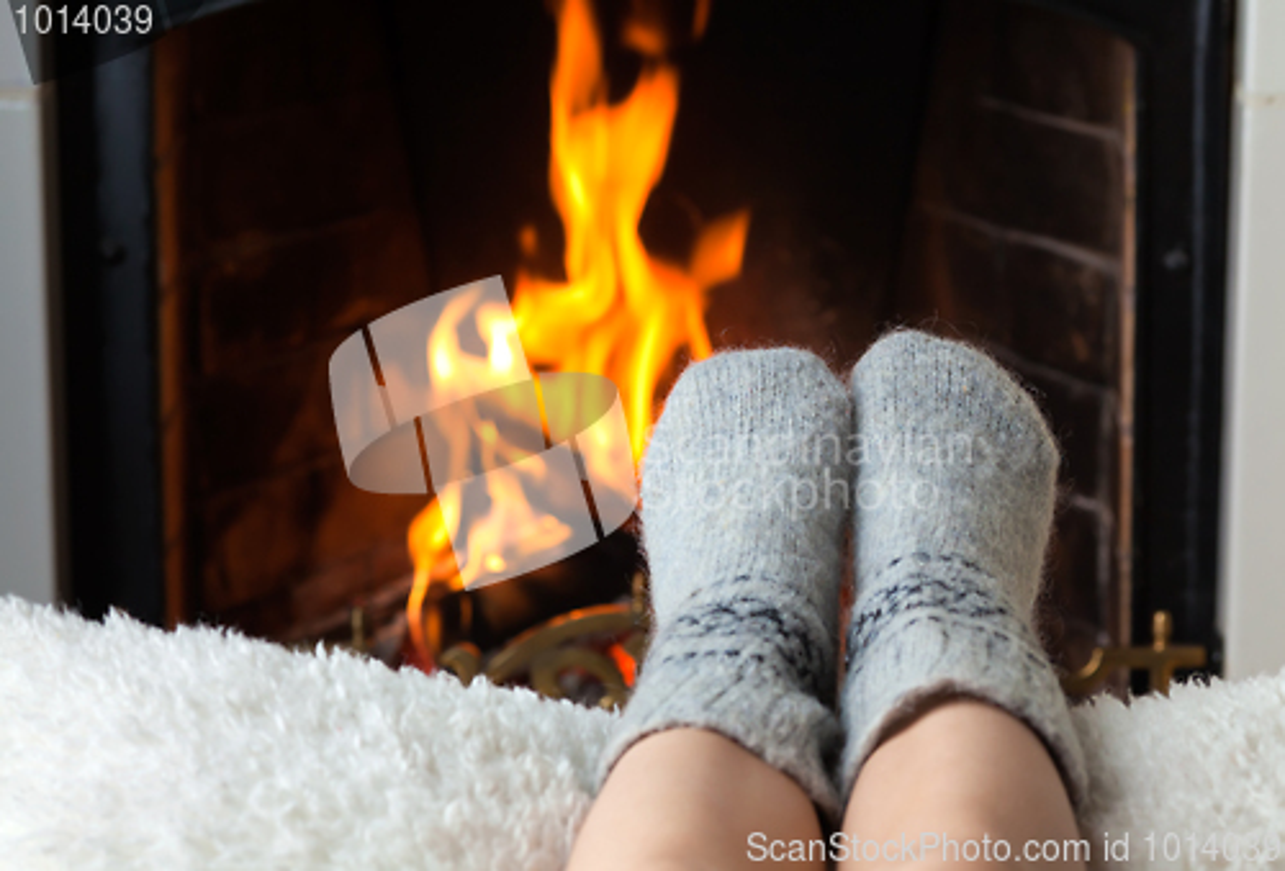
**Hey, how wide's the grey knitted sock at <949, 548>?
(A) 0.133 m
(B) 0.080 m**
(B)

